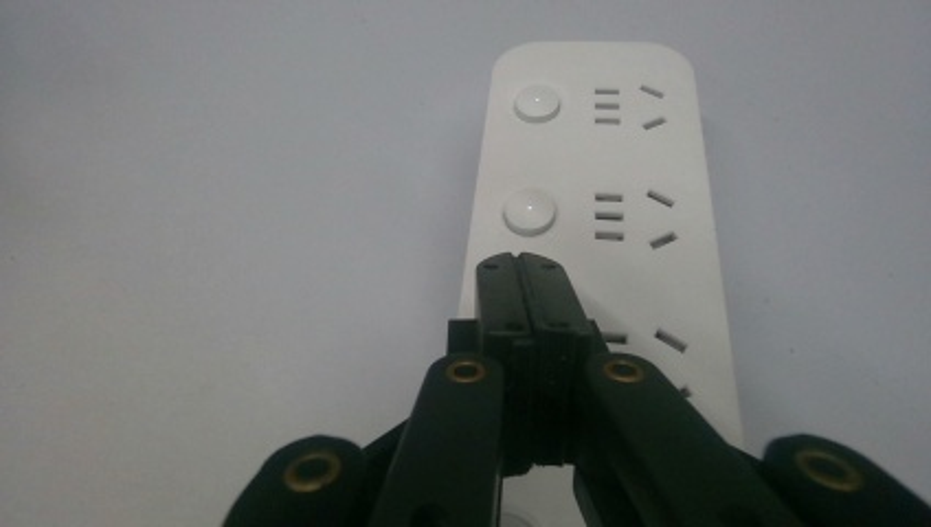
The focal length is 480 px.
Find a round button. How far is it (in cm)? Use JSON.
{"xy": [528, 205], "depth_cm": 13.5}
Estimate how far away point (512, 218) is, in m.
0.13
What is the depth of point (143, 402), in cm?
15.2
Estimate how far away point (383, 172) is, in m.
0.19
